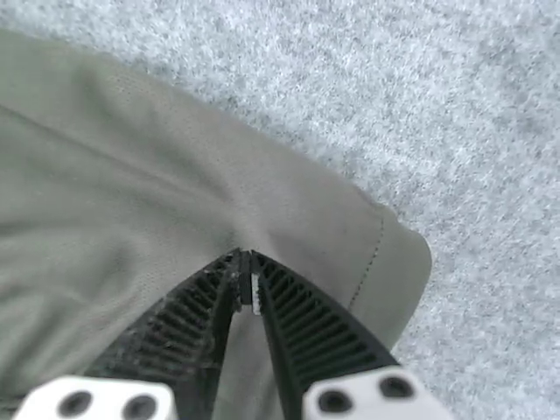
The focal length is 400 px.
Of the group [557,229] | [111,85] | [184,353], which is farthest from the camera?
[557,229]

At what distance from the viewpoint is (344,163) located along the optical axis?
15.8 centimetres

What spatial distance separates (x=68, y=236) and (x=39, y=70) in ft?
0.190

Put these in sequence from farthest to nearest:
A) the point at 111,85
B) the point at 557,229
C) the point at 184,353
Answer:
the point at 557,229, the point at 111,85, the point at 184,353

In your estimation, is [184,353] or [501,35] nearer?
[184,353]

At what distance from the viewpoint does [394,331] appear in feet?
0.531

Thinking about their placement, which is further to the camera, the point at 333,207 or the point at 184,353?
the point at 333,207

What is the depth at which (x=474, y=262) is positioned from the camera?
0.170 meters

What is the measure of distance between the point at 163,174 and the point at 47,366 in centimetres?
8.8

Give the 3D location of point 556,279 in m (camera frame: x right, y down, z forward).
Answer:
(0.124, 0.033, 0.175)

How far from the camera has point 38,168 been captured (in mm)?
140

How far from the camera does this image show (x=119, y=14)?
141 millimetres

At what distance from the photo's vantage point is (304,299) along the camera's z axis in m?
0.108

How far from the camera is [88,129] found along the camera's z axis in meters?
0.137

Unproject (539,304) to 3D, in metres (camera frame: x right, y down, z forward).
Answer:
(0.118, 0.044, 0.177)

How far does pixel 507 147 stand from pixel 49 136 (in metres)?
0.172

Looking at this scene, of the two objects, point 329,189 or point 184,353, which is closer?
point 184,353

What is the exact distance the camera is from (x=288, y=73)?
0.149 metres

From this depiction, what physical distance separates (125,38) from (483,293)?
0.581 feet

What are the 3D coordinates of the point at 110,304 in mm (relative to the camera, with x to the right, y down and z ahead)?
(-62, 38, 151)

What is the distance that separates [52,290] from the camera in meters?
0.149

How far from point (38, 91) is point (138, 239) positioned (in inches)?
2.36

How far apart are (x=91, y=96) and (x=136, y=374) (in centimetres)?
9.5
